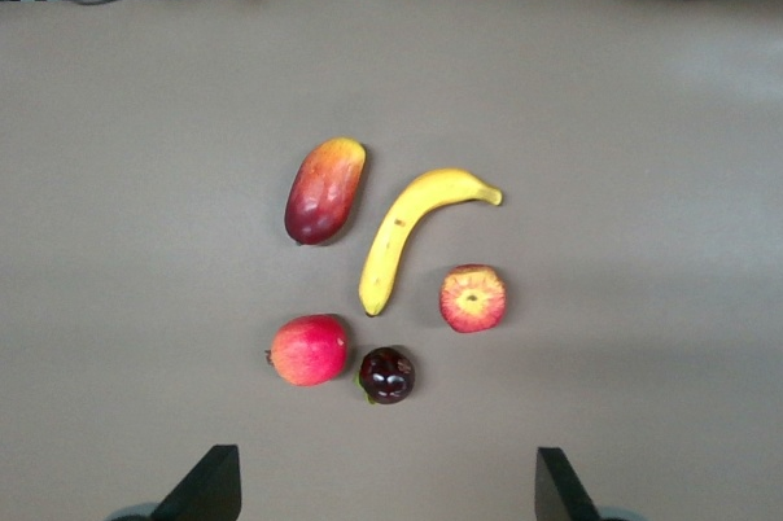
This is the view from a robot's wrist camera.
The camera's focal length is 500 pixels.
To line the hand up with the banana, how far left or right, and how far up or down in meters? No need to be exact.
0.03 right; 0.13 up
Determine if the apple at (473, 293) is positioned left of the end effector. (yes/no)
no
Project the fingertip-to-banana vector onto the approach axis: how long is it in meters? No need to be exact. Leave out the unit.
0.37
